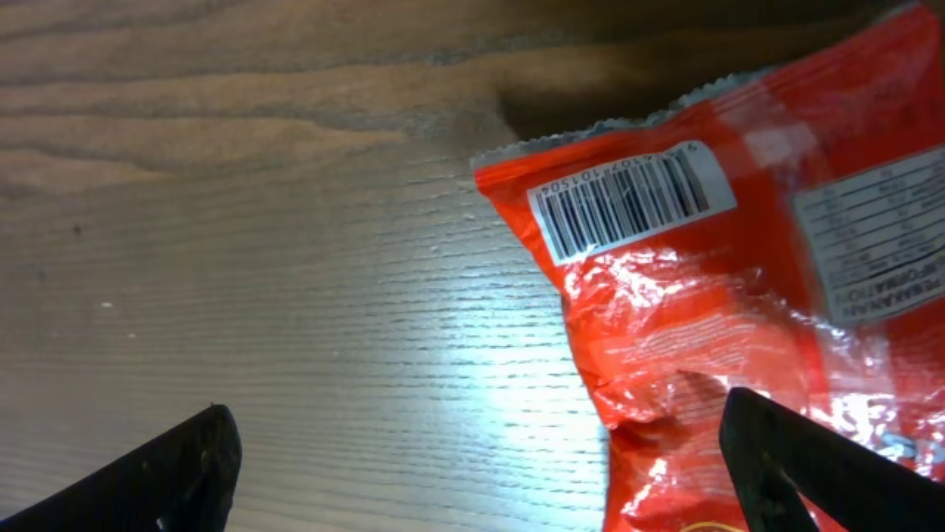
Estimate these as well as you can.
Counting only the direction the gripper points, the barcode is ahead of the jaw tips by 0.039 meters.
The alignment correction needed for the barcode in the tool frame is 0.042 meters right and 0.039 meters up.
